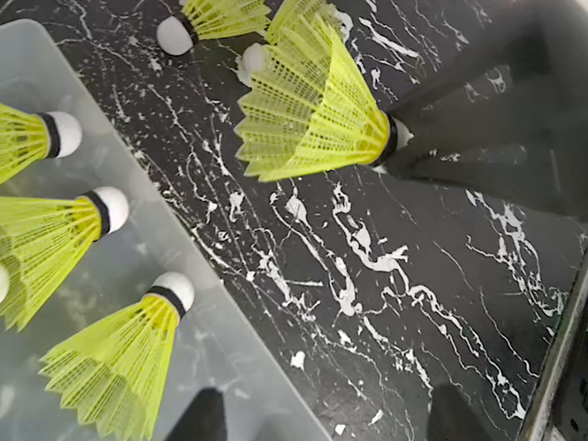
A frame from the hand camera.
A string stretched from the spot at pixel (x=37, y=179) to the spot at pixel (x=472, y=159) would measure 0.246 m.
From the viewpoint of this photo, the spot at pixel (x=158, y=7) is 0.363 m away.
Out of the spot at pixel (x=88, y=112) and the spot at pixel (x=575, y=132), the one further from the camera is the spot at pixel (x=88, y=112).
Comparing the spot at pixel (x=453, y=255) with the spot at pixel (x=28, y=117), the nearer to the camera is the spot at pixel (x=28, y=117).
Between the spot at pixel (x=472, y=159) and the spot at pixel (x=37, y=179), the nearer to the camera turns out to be the spot at pixel (x=472, y=159).
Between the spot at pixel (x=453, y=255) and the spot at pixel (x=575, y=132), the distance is 0.289 m.
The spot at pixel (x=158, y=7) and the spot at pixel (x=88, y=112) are 0.129 m apart.
